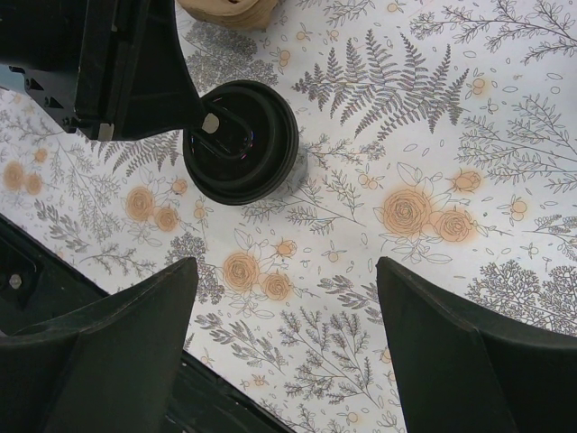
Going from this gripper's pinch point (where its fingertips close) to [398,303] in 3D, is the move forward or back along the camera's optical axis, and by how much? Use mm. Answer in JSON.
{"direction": "back", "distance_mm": 30}

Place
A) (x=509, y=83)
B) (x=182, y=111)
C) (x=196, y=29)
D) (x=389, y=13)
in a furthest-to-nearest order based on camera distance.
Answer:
(x=196, y=29)
(x=389, y=13)
(x=509, y=83)
(x=182, y=111)

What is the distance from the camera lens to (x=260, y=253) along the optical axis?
358 mm

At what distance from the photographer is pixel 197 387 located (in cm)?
37.7

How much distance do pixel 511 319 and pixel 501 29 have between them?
307mm

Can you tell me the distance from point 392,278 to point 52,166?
0.48m

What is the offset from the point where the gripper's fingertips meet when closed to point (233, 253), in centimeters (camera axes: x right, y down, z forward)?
(-5.5, 1.5, 21.8)

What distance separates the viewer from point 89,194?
43.1 cm

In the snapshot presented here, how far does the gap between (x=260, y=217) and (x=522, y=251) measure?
23.3 cm

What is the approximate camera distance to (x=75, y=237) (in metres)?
0.44

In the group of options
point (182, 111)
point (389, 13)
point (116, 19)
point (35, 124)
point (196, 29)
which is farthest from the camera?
point (35, 124)

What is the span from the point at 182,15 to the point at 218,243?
26.0cm

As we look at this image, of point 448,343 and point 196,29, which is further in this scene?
point 196,29

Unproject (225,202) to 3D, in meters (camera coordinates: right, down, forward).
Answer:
(-0.046, -0.013, 0.258)

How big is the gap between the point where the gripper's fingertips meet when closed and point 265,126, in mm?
121

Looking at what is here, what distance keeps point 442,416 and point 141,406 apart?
78 mm

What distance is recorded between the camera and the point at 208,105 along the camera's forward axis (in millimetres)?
246

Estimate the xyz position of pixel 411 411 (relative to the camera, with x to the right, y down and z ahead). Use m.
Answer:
(0.037, 0.058, 0.107)

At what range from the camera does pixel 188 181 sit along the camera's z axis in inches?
15.21

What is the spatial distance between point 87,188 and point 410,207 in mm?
375

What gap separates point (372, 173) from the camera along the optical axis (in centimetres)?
32.5

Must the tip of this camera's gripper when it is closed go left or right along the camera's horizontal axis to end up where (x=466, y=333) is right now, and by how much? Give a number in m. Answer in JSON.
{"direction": "right", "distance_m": 0.039}

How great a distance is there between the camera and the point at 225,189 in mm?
252

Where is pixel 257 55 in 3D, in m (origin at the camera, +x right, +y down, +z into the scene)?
(-0.033, -0.171, 0.365)

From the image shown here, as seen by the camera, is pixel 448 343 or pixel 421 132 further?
pixel 421 132

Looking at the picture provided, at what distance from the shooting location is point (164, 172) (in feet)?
1.30

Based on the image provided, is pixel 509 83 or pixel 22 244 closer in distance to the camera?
pixel 509 83
